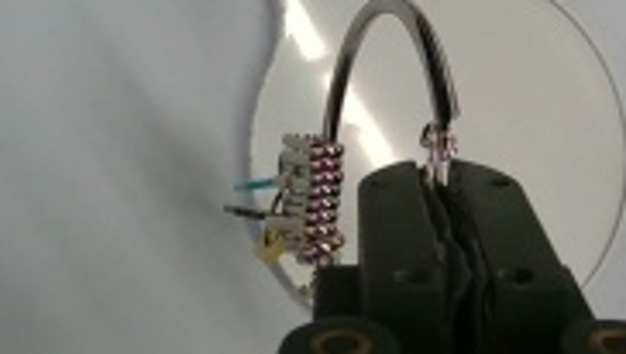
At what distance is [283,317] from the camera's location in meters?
0.312

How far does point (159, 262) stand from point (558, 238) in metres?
0.169

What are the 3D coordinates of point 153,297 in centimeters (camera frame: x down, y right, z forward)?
(4.8, -6.3, 30.4)

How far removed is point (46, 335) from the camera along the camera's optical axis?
11.67 inches

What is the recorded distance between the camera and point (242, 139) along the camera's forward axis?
1.016 feet

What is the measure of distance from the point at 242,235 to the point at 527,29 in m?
0.151

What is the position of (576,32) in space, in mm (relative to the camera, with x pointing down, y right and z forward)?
(-64, 117, 324)

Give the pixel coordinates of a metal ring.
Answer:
(400, 80)

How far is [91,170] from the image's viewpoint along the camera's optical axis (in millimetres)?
300

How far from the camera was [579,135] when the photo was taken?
0.323m

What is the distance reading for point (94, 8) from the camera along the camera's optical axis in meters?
0.301

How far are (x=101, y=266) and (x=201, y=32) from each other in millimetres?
101

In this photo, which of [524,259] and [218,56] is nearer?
[524,259]

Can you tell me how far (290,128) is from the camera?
301 mm

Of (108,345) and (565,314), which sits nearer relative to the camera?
(565,314)

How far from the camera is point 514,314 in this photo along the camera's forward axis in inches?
3.07

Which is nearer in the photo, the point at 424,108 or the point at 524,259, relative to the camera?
the point at 524,259

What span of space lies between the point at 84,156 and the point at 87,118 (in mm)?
15
